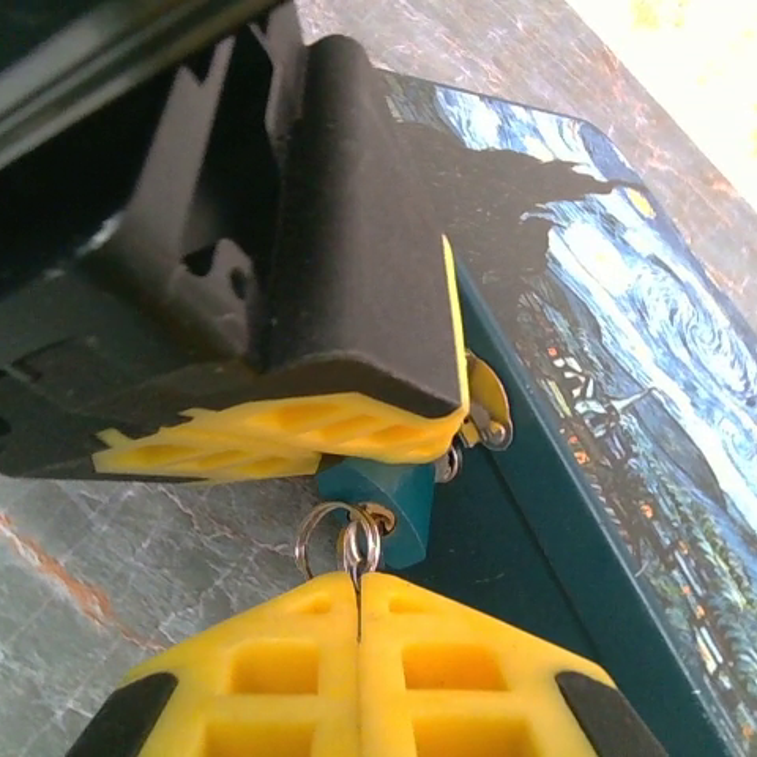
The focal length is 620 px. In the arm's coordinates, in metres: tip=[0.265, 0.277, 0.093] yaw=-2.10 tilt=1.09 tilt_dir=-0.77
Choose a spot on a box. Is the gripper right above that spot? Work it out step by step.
Box: at (641, 396)
Where the gripper would land: (365, 605)
Error right in the image ≈ 0.074 m
Error up in the image ≈ 0.055 m
Image right, in the arm's axes = (cos(yaw), sin(yaw)) = (cos(-2.10), sin(-2.10)) = (-0.505, -0.863)
Image up, in the arm's axes = (-sin(yaw), cos(yaw)) = (0.863, -0.505)
Move = error right · image right + error up · image up = 0.074 · (-0.505, -0.863) + 0.055 · (0.863, -0.505) = (0.010, -0.092) m
Target = tip + move = (0.265, 0.277) + (0.010, -0.092) = (0.275, 0.185) m
Distance to move = √(0.010² + (-0.092)²) = 0.093 m
Lined up (within 0.02 m)? 0.093 ≥ 0.02, so no
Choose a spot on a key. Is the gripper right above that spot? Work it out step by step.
Key: at (387, 502)
Where the gripper would land: (365, 605)
Error right in the image ≈ 0.004 m
Error up in the image ≈ 0.016 m
Image right, in the arm's axes = (cos(yaw), sin(yaw)) = (cos(-2.10), sin(-2.10)) = (-0.505, -0.863)
Image up, in the arm's axes = (-sin(yaw), cos(yaw)) = (0.863, -0.505)
Move = error right · image right + error up · image up = 0.004 · (-0.505, -0.863) + 0.016 · (0.863, -0.505) = (0.012, -0.012) m
Target = tip + move = (0.265, 0.277) + (0.012, -0.012) = (0.277, 0.265) m
Distance to move = √(0.012² + (-0.012)²) = 0.017 m
Lined up (within 0.02 m)? 0.017 < 0.02, so yes
